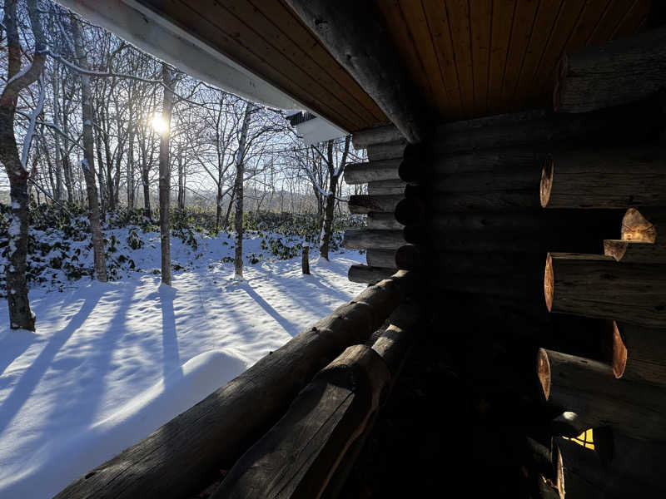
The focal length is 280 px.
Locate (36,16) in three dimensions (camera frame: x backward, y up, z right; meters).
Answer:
(-5.53, 4.69, -5.96)

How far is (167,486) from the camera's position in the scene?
90 centimetres

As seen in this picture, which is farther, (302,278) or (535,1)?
(302,278)

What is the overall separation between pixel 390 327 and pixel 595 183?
8.63 feet

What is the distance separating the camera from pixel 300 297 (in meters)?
8.59

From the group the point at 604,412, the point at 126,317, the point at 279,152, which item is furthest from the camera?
the point at 279,152

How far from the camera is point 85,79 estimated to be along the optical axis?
8.25 m

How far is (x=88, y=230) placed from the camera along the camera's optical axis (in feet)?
37.8

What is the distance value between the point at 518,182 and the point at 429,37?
7.02ft

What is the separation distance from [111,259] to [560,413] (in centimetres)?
1345

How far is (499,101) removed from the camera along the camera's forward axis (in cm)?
327

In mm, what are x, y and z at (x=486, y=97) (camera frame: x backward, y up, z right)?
(-3189, 1760, 1779)

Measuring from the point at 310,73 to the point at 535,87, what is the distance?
2.38 metres

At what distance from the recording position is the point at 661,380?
4.40ft

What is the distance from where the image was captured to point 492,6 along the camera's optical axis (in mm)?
1853

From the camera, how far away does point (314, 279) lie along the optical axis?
10469 millimetres

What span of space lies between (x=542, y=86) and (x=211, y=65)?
130 inches

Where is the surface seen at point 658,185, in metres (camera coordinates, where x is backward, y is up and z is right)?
(-1.32, 0.30, 1.55)

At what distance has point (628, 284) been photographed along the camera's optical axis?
1.37 metres

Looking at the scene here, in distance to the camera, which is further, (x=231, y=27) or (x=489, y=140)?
(x=489, y=140)

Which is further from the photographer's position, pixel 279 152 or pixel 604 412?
pixel 279 152

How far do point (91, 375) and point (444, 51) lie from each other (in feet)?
20.0

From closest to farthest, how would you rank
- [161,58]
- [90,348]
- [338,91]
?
[161,58] → [338,91] → [90,348]
